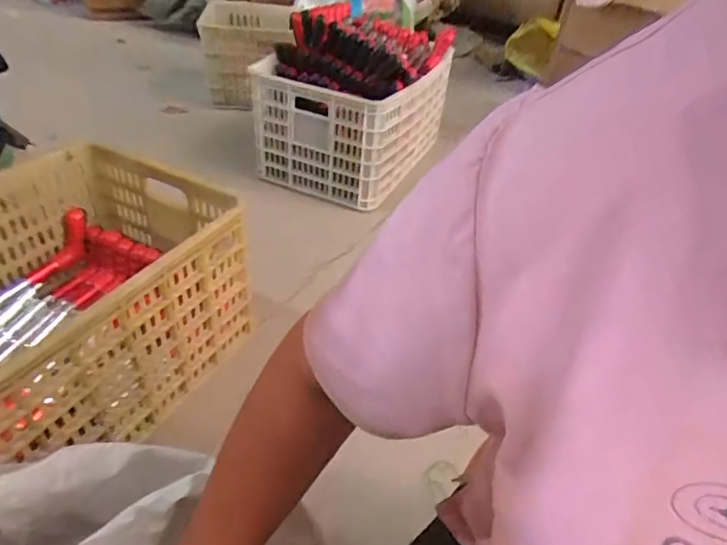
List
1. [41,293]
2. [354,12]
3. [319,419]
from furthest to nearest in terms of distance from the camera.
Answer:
[354,12], [41,293], [319,419]

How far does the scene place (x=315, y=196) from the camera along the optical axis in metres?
1.630

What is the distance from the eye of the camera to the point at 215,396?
109.1cm

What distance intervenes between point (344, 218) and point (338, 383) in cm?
134.7

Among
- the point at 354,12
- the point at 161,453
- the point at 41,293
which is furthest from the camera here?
the point at 354,12

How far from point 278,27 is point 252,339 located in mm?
1573

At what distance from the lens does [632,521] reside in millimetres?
184

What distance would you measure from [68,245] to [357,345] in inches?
41.68

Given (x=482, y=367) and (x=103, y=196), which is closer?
(x=482, y=367)

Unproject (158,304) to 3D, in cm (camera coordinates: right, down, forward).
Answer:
(-33.3, 5.2, 83.9)

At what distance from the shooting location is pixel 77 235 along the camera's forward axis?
3.697 feet

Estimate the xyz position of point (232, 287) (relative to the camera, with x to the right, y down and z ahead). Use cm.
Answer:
(-25.9, 3.0, 101.9)

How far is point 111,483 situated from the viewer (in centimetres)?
51.7

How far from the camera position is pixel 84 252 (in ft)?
3.760

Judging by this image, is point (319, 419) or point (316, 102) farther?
point (316, 102)

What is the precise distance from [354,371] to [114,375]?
723 millimetres

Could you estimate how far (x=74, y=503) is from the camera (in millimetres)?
496

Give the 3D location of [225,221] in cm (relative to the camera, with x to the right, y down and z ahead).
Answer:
(-24.4, -9.0, 91.5)

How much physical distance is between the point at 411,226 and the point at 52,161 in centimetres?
105.3

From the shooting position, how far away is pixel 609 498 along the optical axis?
188 millimetres

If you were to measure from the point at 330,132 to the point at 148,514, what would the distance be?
125.5 cm

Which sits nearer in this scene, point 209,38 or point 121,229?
point 121,229

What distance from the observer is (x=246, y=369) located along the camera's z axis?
1.143m
